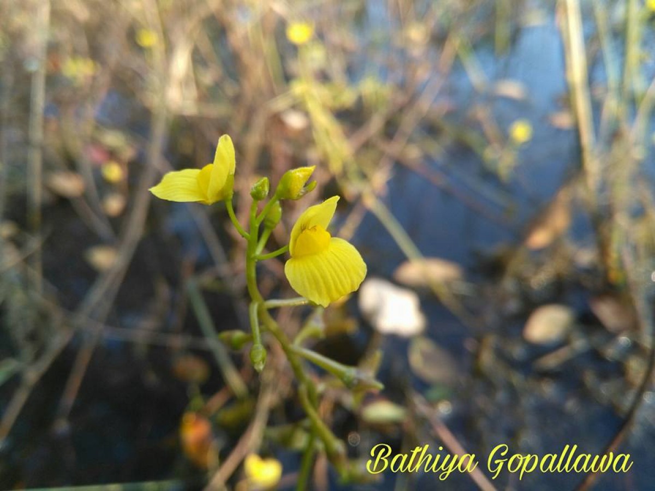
- Figure out whether the green stem at (287, 347) or the twig at (214, 341) is nearer the camera.
[A] the green stem
[B] the twig
- [A]
- distance from camera to the white floating object?
[A] 0.175 metres
[B] 0.074 metres
[C] 0.270 metres
[D] 0.114 metres
- [A]
- From this vantage point, how far off is the surface at (149, 311)?
[A] 0.193 metres
[B] 0.137 metres
- [A]
- how far away is the surface at (476, 346) from the camera in this shot
[A] 0.337 metres
[B] 0.174 metres
- [B]
- Which is the more faraway one, the surface at (614, 165) or the green flower bud at (295, 183)?
[A] the surface at (614, 165)
[B] the green flower bud at (295, 183)
- [A]
